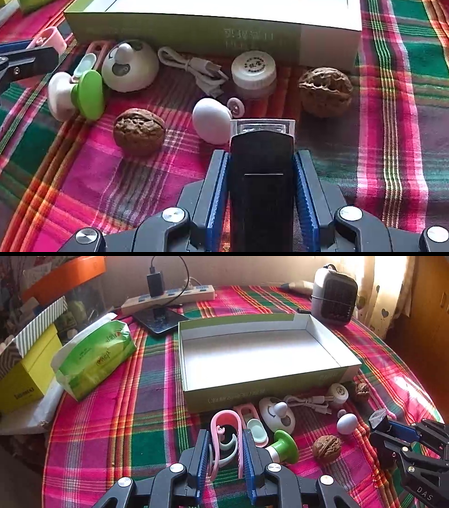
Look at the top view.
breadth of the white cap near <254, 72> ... 26mm
